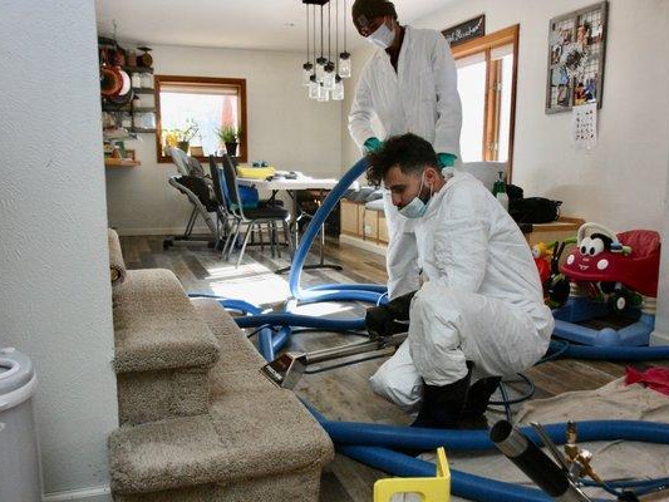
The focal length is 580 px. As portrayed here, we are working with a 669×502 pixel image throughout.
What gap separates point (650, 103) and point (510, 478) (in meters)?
2.85

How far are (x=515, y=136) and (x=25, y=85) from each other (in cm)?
421

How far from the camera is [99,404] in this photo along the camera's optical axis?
142 cm

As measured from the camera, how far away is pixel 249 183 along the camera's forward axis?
540cm

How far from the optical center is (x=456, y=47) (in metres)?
5.61

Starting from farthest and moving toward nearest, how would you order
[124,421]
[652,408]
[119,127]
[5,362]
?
[119,127] → [652,408] → [124,421] → [5,362]

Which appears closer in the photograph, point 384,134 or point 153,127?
point 384,134

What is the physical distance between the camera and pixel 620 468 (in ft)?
5.35

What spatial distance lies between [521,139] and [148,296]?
11.8ft

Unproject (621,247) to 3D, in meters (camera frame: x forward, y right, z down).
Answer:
(3.20, 1.59, -0.02)

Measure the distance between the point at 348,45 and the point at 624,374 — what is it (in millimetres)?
6115

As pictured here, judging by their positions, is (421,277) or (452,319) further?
(421,277)

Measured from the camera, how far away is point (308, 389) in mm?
2349

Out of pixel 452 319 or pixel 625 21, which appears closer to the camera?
pixel 452 319

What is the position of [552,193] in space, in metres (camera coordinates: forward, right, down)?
(4.40, 1.66, -0.44)

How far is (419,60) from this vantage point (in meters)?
2.84

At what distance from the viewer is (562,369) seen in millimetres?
2563

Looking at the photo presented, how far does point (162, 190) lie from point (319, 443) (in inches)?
260

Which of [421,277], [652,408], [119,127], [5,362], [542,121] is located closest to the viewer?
[5,362]

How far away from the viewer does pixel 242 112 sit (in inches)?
304

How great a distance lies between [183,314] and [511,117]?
12.4 feet

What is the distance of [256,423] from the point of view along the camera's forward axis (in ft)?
5.09

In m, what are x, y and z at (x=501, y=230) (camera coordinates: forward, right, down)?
(1.90, 0.55, -0.07)
